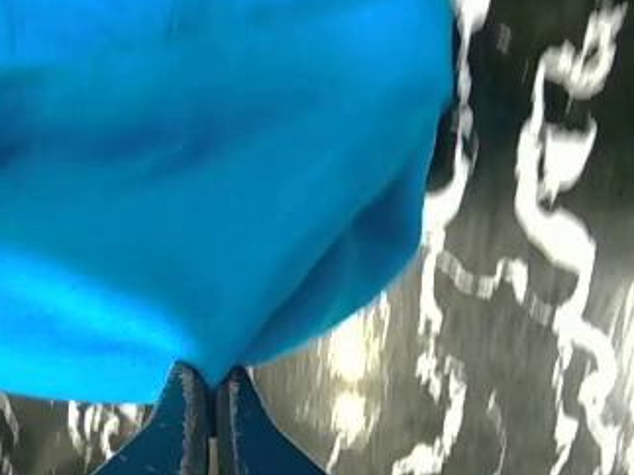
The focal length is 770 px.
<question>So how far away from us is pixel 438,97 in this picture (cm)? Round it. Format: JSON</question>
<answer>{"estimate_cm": 27}</answer>
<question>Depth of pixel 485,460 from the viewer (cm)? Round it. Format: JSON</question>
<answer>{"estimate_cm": 30}</answer>
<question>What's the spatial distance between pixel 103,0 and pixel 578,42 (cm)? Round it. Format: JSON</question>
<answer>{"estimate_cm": 18}</answer>
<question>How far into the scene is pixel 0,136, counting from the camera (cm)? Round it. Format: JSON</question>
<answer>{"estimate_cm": 33}</answer>
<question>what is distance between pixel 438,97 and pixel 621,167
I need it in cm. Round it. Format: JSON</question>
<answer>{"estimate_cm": 6}</answer>
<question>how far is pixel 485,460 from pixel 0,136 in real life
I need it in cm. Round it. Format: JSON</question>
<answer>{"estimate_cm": 24}</answer>
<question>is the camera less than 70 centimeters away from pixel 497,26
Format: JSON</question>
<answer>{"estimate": true}</answer>
